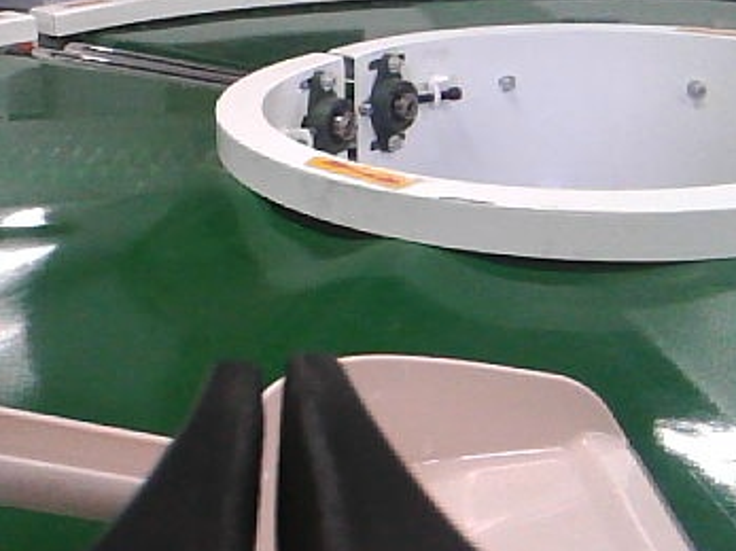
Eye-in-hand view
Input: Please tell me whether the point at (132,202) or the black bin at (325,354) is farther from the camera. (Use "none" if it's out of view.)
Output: none
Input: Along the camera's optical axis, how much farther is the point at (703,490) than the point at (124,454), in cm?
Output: about 11.3 cm
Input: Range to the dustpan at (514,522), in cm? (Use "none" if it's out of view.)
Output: about 40.6 cm
